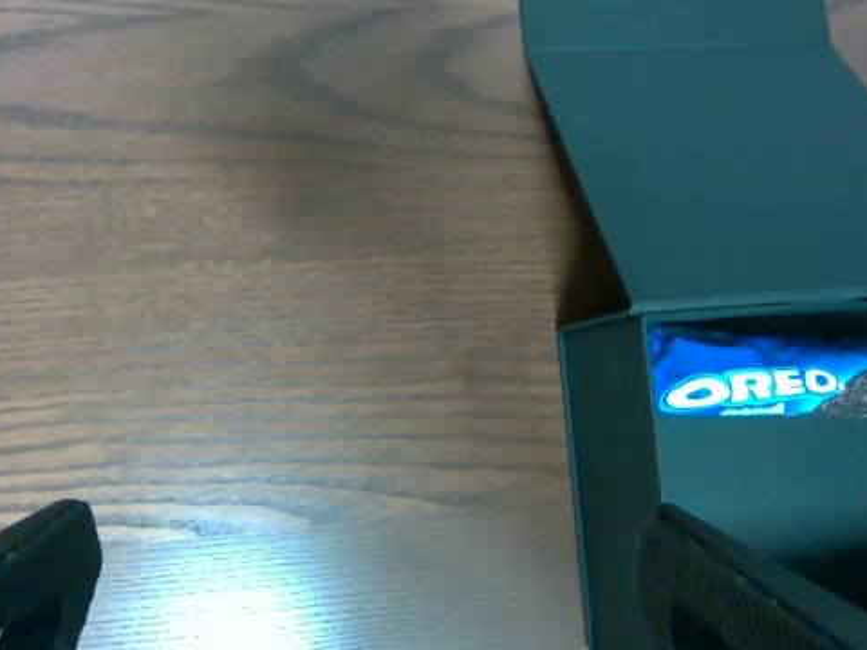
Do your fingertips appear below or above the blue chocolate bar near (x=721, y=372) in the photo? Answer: Below.
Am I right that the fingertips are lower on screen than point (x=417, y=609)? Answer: No.
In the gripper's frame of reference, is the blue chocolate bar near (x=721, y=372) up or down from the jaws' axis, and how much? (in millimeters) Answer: Down: 78 mm.
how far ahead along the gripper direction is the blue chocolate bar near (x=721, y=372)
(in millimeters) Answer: Approximately 183 mm.
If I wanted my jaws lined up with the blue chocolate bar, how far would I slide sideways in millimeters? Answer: Right: 182 mm.
